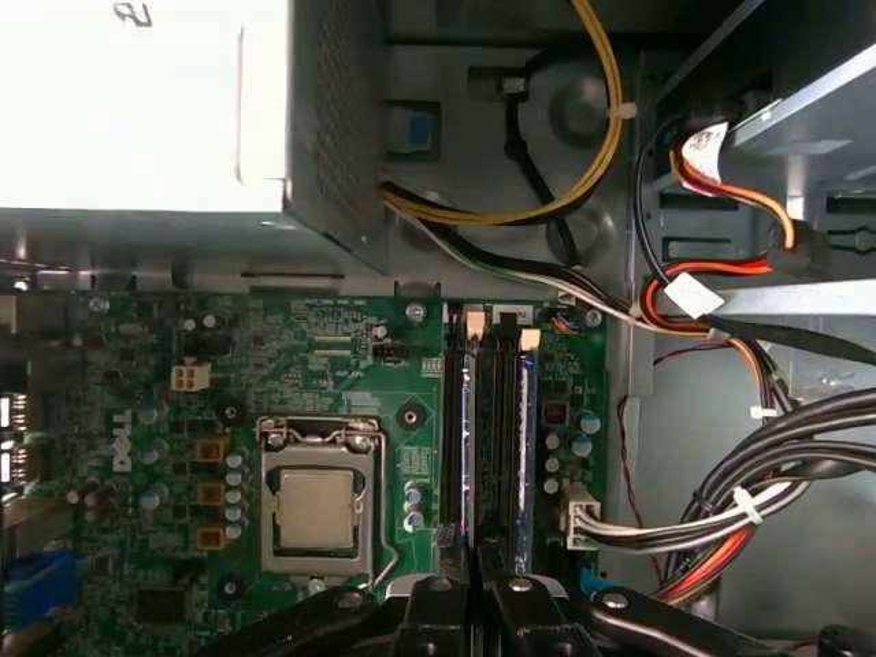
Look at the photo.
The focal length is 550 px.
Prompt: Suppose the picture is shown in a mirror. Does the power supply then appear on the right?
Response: yes

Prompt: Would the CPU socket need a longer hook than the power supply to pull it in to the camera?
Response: yes

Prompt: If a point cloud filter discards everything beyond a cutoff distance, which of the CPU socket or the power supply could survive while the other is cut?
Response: the power supply

